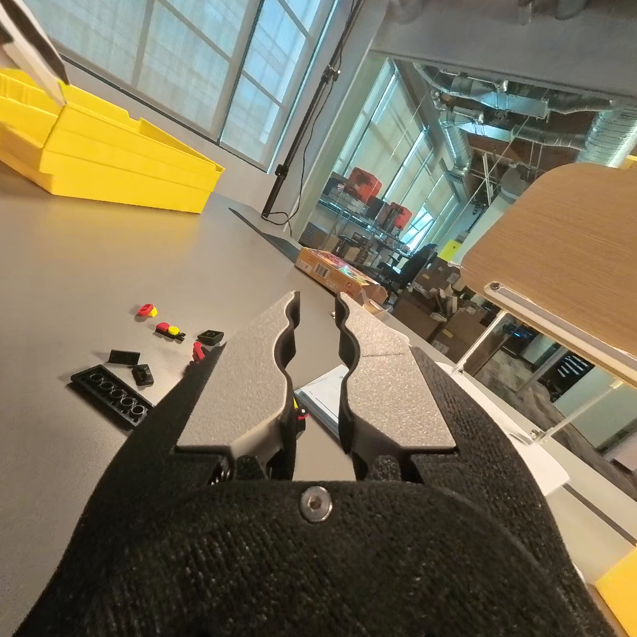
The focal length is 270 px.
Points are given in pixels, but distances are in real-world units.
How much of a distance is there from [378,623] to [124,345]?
0.215 metres

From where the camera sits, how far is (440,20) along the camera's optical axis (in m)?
2.530

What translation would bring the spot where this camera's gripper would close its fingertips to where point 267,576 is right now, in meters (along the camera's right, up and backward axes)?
(-0.008, -0.054, 0.111)

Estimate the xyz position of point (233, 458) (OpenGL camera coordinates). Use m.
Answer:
(-0.020, -0.033, -0.063)

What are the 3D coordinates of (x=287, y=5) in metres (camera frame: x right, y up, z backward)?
(-0.301, 3.004, -2.568)

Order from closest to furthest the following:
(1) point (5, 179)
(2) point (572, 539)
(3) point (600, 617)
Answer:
(3) point (600, 617), (2) point (572, 539), (1) point (5, 179)

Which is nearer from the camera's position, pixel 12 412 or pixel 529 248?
pixel 12 412

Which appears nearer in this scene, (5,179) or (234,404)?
(234,404)

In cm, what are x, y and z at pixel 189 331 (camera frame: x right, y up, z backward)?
(-11.5, -1.2, -23.8)

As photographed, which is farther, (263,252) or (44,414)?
(263,252)

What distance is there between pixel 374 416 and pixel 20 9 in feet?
1.719

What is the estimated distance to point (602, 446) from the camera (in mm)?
2965

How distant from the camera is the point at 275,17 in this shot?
2565mm

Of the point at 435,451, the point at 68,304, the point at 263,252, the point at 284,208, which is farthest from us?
the point at 284,208

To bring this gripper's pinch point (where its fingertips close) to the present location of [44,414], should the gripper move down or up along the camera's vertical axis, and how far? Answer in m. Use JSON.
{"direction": "down", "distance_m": 0.061}

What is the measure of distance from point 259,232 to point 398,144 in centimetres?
532.3

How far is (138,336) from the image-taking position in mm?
205

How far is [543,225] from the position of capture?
0.389 metres

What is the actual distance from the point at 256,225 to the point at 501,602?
77.7 centimetres

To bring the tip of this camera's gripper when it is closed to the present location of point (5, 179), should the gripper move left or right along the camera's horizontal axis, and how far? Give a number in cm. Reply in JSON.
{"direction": "left", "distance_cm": 34.9}

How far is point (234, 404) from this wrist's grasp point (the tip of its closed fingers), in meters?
0.090

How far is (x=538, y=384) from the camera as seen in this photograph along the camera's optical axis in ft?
15.129

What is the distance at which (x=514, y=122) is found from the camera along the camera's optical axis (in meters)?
3.467

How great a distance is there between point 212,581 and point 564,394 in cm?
517.4

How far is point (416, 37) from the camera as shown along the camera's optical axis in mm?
2667

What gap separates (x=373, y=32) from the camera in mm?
2790

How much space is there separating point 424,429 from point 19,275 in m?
0.285
